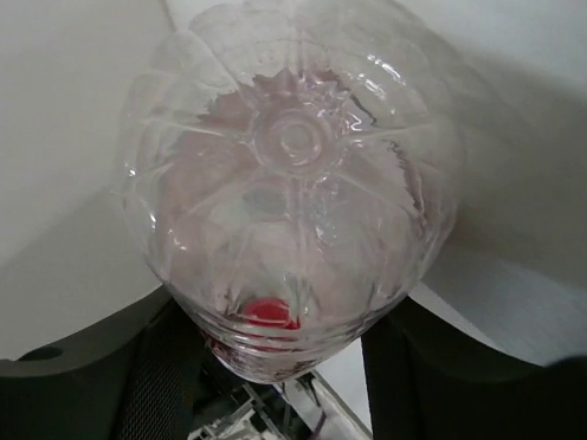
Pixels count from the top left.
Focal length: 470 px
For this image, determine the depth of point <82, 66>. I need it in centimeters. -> roughly 18.0 cm
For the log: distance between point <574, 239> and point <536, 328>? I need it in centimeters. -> roughly 3.6 cm
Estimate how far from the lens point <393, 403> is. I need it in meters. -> roughly 0.084 m
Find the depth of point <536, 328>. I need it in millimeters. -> roughly 111 mm
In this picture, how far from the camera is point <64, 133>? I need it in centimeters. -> roughly 18.8 cm
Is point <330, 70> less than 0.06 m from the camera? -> no
